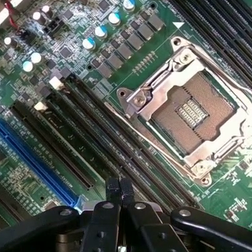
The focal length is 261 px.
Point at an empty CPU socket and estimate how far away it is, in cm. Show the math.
Position in the image: (193, 118)
Edges: (153, 73), (234, 149)
Apparent size = √((234 - 153)² + (149 - 73)²) = 111 px
Real size ≈ 8.3 cm
Depth = focal length · real size / apparent size = 261 · 8.3 / 111 = 19.5 cm
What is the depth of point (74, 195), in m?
0.21
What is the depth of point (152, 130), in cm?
20.0
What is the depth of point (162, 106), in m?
0.20
